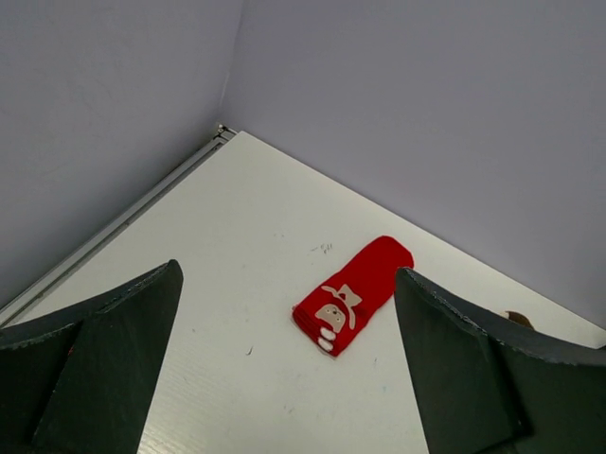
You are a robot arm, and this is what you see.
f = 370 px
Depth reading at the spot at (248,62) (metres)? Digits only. 0.641
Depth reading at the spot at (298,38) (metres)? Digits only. 0.586
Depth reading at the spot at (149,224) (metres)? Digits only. 0.509
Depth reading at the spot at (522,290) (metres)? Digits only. 0.688
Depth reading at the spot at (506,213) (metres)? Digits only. 0.633
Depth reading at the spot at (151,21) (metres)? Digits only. 0.405
